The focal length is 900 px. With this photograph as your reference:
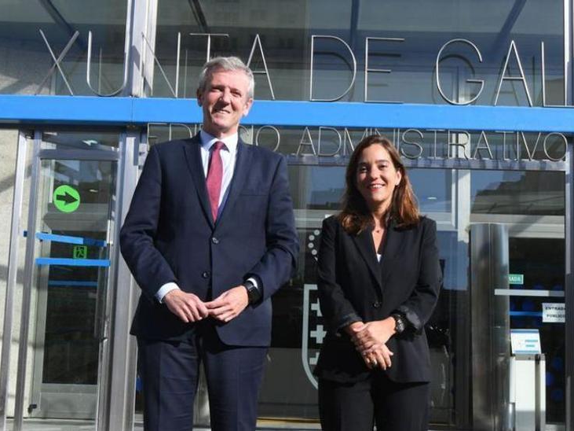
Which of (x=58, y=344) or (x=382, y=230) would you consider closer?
(x=382, y=230)

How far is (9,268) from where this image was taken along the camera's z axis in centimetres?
550

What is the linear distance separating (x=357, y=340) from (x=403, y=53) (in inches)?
148

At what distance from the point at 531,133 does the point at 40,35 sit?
3193mm

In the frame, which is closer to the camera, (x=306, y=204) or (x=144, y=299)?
(x=144, y=299)

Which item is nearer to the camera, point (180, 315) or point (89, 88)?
point (180, 315)

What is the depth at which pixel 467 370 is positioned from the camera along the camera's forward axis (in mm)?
7021

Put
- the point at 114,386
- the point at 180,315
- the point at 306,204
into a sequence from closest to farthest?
the point at 180,315, the point at 114,386, the point at 306,204

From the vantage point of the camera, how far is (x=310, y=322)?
689 centimetres

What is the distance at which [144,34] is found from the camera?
573 cm

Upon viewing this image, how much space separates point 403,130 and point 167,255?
11.9 ft

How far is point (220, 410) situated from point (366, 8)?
4.33m

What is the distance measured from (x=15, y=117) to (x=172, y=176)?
11.9ft

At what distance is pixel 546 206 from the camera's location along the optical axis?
6.91 metres

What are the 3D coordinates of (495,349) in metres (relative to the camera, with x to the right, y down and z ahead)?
(1.66, 1.06, 7.04)

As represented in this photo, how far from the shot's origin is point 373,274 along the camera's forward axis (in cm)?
246

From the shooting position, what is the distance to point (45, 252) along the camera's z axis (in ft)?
18.2

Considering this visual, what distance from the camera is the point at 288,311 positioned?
269 inches

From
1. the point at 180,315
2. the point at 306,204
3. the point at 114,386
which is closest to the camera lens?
the point at 180,315

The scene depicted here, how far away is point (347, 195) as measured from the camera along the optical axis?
2627mm

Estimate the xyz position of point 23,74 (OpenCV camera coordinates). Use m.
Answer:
(-1.64, -0.88, 5.70)

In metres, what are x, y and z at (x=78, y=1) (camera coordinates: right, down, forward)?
(-1.35, -1.39, 5.90)

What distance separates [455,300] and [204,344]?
17.3 ft
